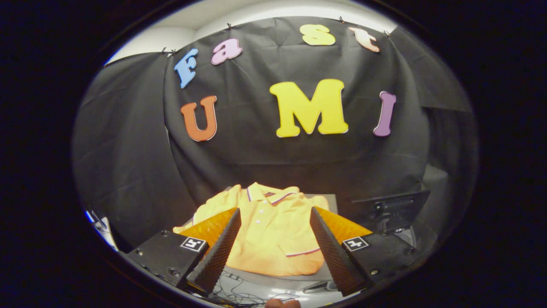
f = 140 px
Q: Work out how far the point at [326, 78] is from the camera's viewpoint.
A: 53.9 cm
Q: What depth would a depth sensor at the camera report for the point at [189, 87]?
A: 68.4 cm
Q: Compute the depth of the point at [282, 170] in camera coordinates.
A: 77.1 cm
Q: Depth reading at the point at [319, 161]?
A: 71.8 cm
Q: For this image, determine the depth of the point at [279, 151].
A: 73.5 cm
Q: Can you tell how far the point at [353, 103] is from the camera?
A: 56.6 cm
